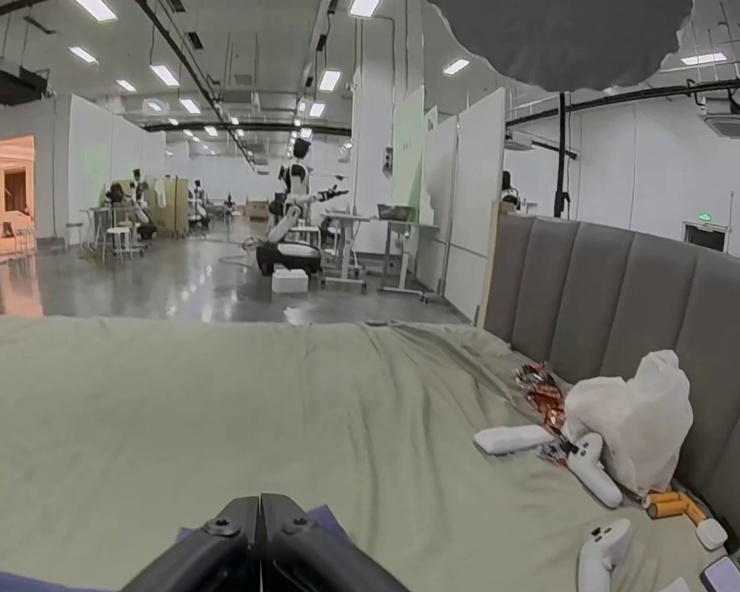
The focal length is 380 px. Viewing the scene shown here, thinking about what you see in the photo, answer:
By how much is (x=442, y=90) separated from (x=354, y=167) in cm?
242.6

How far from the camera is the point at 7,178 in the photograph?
15.042 feet

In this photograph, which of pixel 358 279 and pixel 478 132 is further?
pixel 358 279

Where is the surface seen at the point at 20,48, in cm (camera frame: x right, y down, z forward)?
(-553.4, -467.7, 375.0)

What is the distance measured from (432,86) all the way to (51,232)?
7216 millimetres

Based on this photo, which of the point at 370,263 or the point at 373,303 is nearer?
the point at 373,303

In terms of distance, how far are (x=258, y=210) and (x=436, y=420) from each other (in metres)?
6.43

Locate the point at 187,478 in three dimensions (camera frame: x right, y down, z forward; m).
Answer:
(-0.207, 0.217, 0.378)

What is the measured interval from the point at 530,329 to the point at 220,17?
23.642 ft

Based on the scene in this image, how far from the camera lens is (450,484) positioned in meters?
0.45

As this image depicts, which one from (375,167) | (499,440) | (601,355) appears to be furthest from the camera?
(375,167)

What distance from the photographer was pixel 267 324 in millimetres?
990

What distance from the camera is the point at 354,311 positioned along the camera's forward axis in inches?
122.06

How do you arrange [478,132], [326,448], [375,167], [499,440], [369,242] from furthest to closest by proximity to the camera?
[375,167]
[369,242]
[478,132]
[499,440]
[326,448]

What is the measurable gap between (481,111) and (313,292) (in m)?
2.17

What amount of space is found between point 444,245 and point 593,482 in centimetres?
332.4

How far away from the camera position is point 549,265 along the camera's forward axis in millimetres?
874

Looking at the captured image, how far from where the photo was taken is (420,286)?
4198 millimetres

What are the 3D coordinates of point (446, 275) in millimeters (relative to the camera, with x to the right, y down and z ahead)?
(729, -198, 3632)

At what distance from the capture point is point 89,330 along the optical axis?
769 millimetres

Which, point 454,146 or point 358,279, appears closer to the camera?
point 454,146

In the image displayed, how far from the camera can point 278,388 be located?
2.111 ft

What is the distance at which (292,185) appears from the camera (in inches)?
153.93
